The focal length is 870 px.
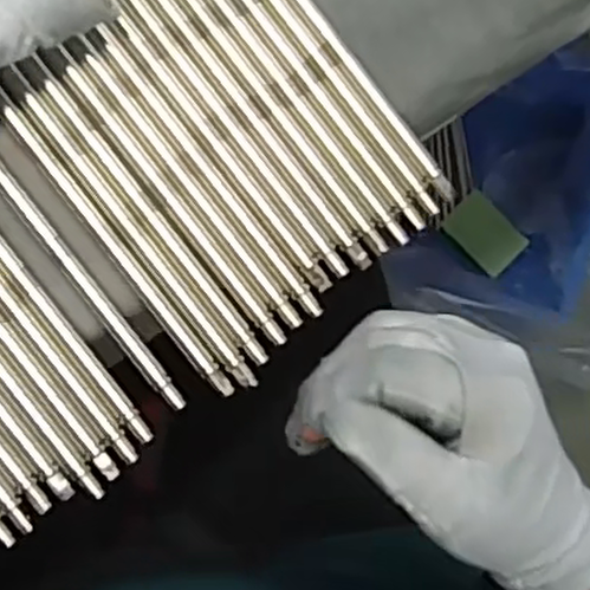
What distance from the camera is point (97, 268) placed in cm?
29.3

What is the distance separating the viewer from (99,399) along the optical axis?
0.290 metres

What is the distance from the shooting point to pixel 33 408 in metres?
0.289

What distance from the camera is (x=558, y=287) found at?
1003 millimetres

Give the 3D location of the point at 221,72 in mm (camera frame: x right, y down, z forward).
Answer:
(-25, -77, 298)

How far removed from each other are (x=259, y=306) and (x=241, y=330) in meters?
0.010

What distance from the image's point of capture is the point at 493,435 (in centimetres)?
27.3

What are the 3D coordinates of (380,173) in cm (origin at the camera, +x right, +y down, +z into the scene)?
(3.0, -4.3, 30.3)

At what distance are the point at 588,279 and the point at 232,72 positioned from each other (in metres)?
0.780

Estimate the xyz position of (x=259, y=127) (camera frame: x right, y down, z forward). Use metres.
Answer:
(-0.012, -0.058, 0.299)

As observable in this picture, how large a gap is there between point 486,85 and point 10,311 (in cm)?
19.1

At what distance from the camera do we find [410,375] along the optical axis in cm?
27.5

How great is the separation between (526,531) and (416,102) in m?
0.151

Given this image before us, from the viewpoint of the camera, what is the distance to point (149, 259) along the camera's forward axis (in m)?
0.295

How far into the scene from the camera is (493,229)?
1.070m

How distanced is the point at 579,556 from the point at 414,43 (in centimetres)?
18.9

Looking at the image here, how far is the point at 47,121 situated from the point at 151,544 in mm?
246

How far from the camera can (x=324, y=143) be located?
0.302m
